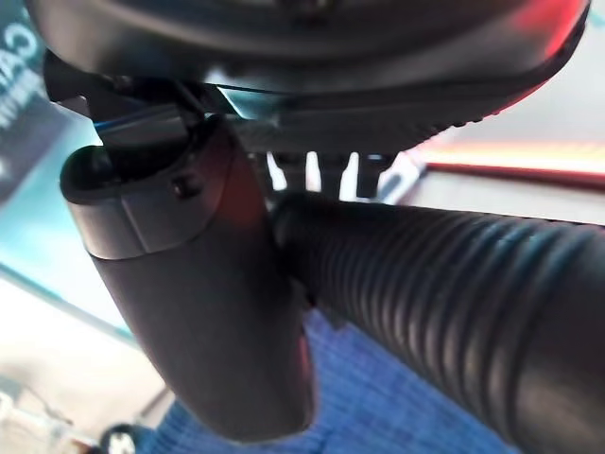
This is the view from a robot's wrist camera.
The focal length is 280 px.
- When you look at this picture and think about how far things are from the camera, which would you say is nearer, point (77, 193) or point (281, 238)?
- point (77, 193)
- How far off is point (289, 129) from whoever took this picture?
- around 7.0 centimetres
- Distance of point (323, 304) from the lens?
- around 8.0 centimetres
